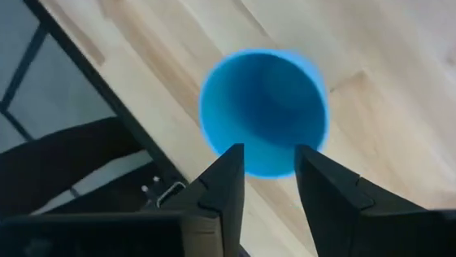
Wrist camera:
Question: Work out how far the gripper fingertips are from the light blue cup.
[A] 0.034 meters
[B] 0.131 meters
[C] 0.067 meters
[D] 0.018 meters
Answer: B

